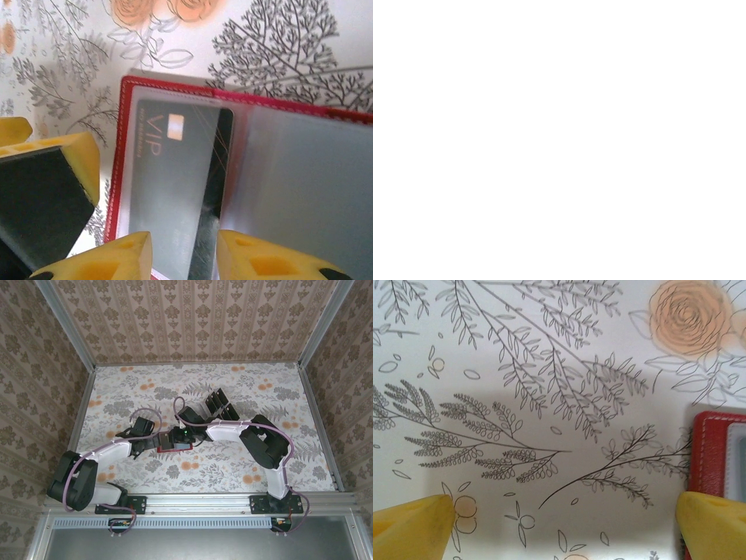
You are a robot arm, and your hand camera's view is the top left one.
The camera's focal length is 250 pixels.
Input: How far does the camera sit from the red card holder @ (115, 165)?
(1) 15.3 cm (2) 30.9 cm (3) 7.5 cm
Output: (1)
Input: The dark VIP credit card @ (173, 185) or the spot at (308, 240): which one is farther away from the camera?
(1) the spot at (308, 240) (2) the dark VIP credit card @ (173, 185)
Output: (2)
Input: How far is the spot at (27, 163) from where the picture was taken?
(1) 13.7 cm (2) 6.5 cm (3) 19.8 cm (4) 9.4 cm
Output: (4)
